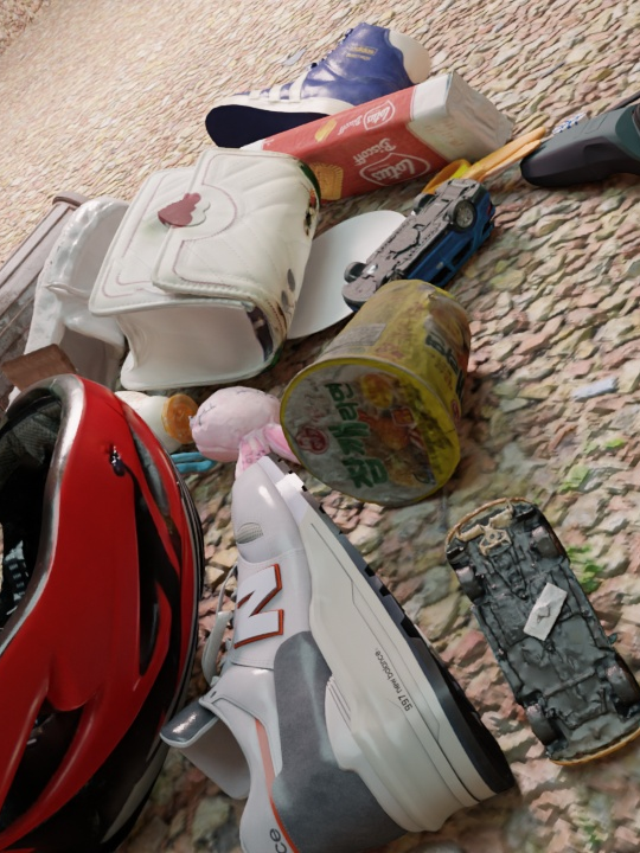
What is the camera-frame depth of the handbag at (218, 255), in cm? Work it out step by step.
Opposite edges: (208, 149), (206, 386)
Physical size across the view ≈ 17.8 cm
Size in the image = √((208 - 206)² + (386 - 149)²) = 237 px
Focal length ≈ 1090 px
Distance = focal length · physical size / size in the image = 1090 · 17.8 / 237 = 81.9 cm
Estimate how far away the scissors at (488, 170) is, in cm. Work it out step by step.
Opposite edges: (418, 195), (547, 133)
Physical size across the view ≈ 10.0 cm
Size in the image = √((547 - 418)² + (195 - 133)²) = 143 px
Distance = focal length · physical size / size in the image = 1090 · 10.0 / 143 = 76.2 cm
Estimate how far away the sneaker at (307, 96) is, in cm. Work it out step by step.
Opposite edges: (205, 122), (421, 44)
Physical size across the view ≈ 21.0 cm
Size in the image = √((421 - 205)² + (122 - 44)²) = 230 px
Distance = focal length · physical size / size in the image = 1090 · 21.0 / 230 = 99.5 cm
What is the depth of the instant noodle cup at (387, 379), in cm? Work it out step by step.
Opposite edges: (394, 280), (394, 506)
Physical size across the view ≈ 12.8 cm
Size in the image = 506 - 280 = 226 px
Distance = focal length · physical size / size in the image = 1090 · 12.8 / 226 = 61.7 cm
